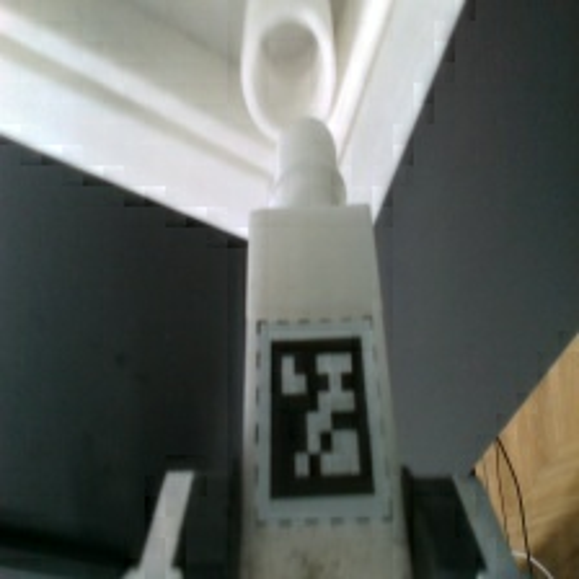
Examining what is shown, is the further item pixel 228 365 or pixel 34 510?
pixel 34 510

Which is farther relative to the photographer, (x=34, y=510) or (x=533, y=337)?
(x=34, y=510)

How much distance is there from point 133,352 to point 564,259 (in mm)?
256

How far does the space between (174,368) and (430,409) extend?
17.7 cm

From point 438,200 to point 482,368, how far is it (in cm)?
9.6

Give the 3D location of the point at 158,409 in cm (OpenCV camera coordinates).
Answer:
(-9.4, 4.9, 28.6)

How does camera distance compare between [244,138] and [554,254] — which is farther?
[554,254]

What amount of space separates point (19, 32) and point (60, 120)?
21 mm

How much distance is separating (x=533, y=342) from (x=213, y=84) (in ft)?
0.710

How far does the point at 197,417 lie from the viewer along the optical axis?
29.1 cm

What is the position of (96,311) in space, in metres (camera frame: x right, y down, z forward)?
(-0.116, 0.009, 0.242)

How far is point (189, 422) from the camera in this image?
293 mm

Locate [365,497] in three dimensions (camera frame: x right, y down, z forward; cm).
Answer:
(1.3, 2.1, 7.2)

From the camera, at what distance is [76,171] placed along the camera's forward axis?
19.9cm

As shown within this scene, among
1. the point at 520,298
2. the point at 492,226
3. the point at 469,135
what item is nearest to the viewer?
the point at 469,135

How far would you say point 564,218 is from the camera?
8.44 inches

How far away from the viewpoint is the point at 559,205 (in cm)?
21.1

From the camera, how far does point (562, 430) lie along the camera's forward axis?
111.2cm

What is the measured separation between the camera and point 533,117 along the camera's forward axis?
18.9cm

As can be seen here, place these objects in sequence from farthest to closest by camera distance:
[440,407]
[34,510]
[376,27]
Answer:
1. [34,510]
2. [440,407]
3. [376,27]

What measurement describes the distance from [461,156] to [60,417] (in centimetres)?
27.5

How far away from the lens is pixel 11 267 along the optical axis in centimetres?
22.6

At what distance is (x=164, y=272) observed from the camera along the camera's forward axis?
229 millimetres
